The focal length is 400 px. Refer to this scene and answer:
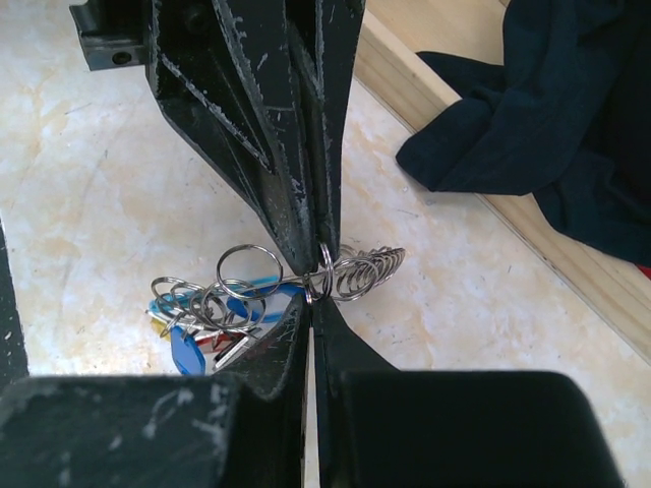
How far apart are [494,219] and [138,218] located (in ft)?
0.971

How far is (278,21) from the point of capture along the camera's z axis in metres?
0.095

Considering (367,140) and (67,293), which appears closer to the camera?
(67,293)

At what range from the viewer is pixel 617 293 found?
1.076 feet

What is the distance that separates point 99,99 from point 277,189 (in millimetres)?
255

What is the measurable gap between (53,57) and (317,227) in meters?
0.292

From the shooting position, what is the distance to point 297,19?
0.356ft

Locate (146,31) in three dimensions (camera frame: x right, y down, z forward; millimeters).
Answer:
(-52, -63, 115)

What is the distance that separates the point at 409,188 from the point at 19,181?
0.949ft

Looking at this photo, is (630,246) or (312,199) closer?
(312,199)

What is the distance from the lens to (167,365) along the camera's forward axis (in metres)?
0.256

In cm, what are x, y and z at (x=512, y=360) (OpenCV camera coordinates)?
(15.3, 9.2, 32.3)

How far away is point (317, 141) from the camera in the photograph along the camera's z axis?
0.391 ft

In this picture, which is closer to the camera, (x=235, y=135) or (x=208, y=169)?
(x=235, y=135)

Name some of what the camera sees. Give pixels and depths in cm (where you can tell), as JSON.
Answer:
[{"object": "blue key", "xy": [185, 351], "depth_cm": 25.6}, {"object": "keyring", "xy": [357, 272]}]

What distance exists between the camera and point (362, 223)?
1.060 ft

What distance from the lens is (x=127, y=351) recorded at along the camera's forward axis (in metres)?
0.252

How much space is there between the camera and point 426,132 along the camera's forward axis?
1.065 feet
